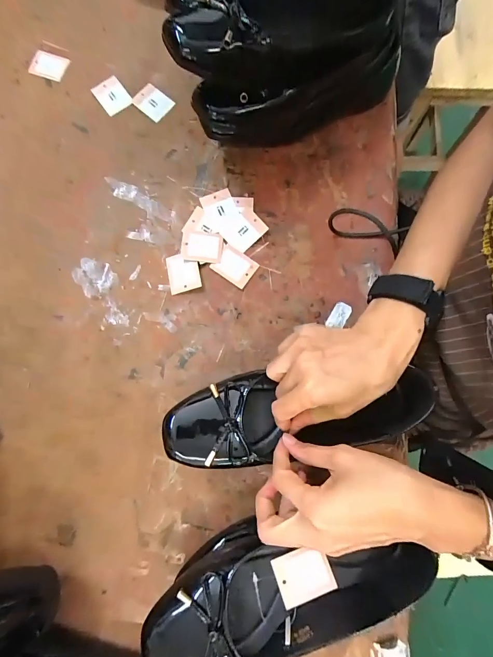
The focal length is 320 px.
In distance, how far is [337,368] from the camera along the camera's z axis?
259 mm

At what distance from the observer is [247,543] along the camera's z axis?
304mm

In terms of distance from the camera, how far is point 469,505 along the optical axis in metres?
0.223

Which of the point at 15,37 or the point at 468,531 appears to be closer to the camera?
the point at 468,531

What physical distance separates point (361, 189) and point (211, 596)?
46.3 centimetres

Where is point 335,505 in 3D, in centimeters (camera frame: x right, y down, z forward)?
(6.2, 12.3, 22.5)

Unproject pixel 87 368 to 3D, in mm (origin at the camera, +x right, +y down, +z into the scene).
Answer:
(-187, 47, 381)

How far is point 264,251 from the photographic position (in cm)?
40.6

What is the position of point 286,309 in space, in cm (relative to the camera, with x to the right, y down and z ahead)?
(4.9, -2.4, 39.5)

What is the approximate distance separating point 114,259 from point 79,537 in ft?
1.048

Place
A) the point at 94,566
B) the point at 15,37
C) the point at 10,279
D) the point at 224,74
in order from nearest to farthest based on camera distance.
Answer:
the point at 224,74 → the point at 94,566 → the point at 10,279 → the point at 15,37

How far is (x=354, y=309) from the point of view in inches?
15.46

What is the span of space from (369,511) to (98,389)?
30.5 centimetres

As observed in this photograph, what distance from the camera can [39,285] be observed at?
0.405 metres

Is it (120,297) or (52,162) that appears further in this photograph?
(52,162)

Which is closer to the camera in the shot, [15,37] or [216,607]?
[216,607]

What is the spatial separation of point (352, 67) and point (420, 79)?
0.346 meters

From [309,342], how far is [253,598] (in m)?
0.232

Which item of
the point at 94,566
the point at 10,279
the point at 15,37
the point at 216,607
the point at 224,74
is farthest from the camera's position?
the point at 15,37

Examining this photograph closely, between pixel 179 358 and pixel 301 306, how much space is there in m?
0.160

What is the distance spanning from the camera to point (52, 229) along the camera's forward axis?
0.424m

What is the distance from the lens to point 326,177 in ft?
1.401

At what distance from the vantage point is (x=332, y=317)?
0.390m
